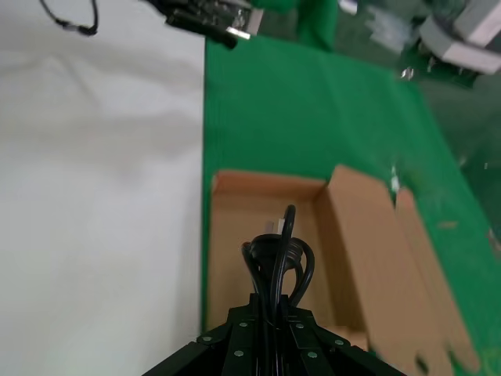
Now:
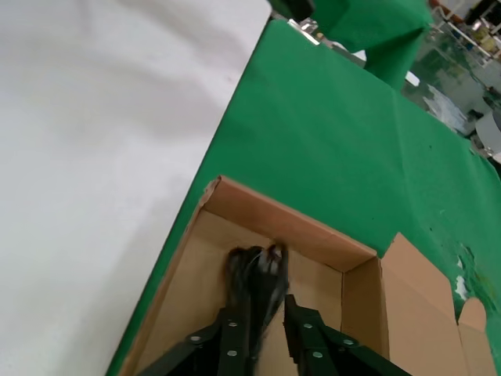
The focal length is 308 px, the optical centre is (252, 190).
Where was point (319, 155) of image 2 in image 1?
[276, 129]
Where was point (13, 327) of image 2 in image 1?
[149, 280]
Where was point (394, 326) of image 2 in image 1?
[344, 220]
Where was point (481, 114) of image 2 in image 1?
[424, 18]
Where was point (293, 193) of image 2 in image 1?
[266, 162]
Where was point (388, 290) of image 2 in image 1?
[337, 201]
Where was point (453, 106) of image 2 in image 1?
[395, 18]
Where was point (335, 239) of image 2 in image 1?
[297, 183]
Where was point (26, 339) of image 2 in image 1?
[157, 283]
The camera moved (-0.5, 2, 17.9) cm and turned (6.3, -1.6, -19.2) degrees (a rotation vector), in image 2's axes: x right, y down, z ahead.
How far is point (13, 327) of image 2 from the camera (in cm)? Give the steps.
Same point in image 1: (149, 280)
Lens distortion: small
Corrected for the turn = (149, 280) rotated by (-6.3, 1.6, 19.2) degrees = (125, 277)
Parallax in x = 125 - 13 = 112 px
Pixels from centre = 125 - 252 = -127 px
Depth = (focal length × move right - pixels from centre × move ahead) / parallax = (308 × (-0.5) - (-127) × 17.9) / 112 = (-154 - (-2273.3)) / 112 = 2119.3 / 112 = 18.9 cm
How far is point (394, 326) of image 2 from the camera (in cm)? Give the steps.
Same point in image 1: (344, 220)
Lens distortion: small
Corrected for the turn = (344, 220) rotated by (-6.3, 1.6, 19.2) degrees = (334, 286)
Parallax in x = 334 - 394 = -60 px
Pixels from centre = 334 - 252 = 82 px
Depth = (focal length × move right - pixels from centre × move ahead) / parallax = (308 × (-0.5) - 82 × 17.9) / (-60) = (-154 - 1467.8) / (-60) = -1621.8 / (-60) = 27.0 cm
